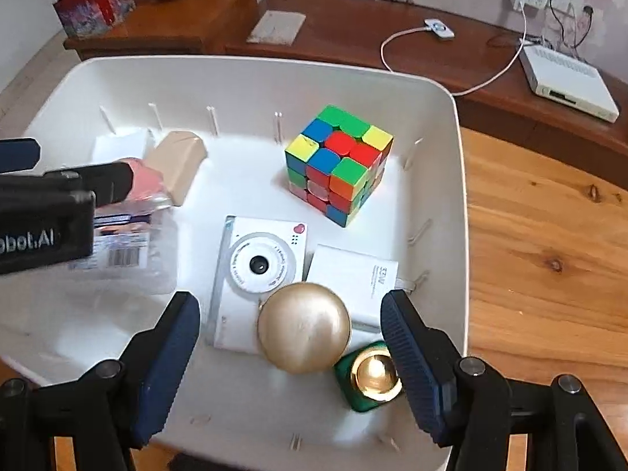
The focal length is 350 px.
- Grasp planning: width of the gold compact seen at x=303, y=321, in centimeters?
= 5.2
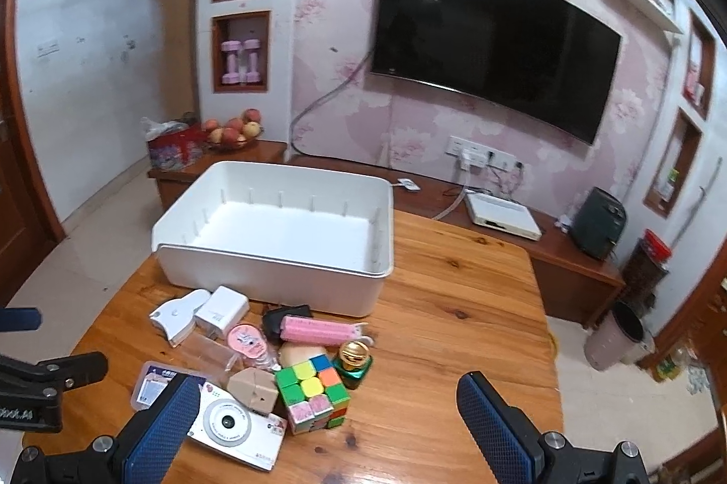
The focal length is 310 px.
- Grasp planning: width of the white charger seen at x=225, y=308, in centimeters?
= 6.4
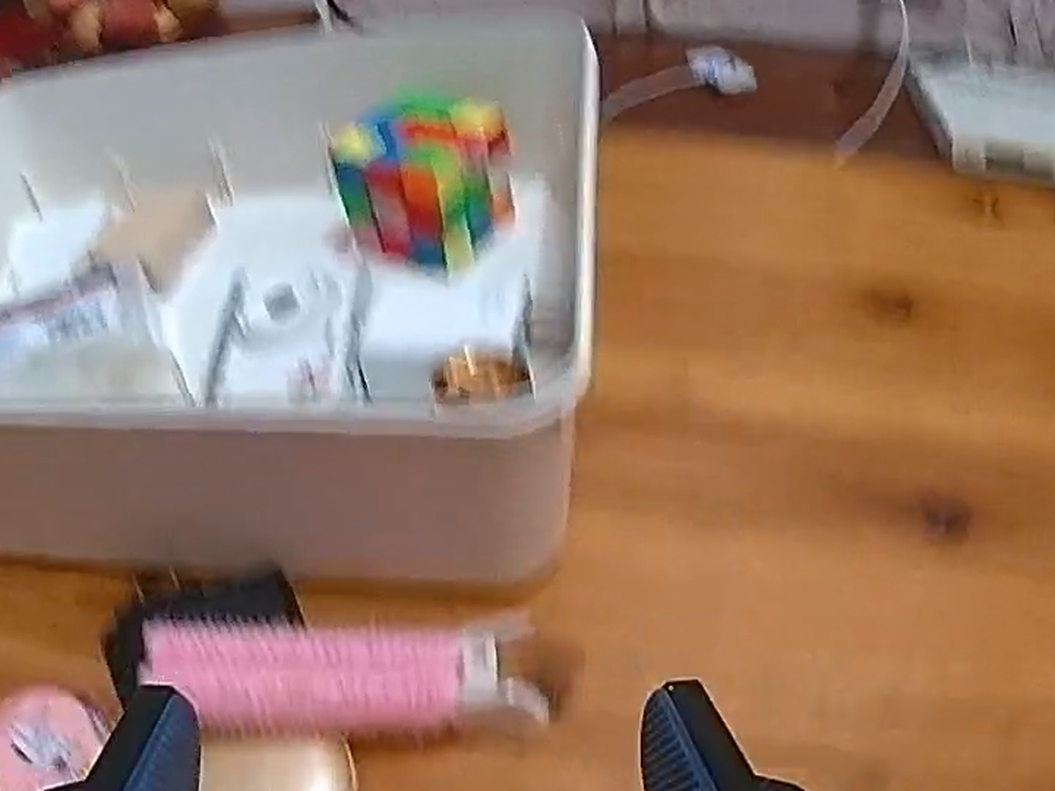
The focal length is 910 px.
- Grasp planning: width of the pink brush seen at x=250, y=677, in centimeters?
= 2.7
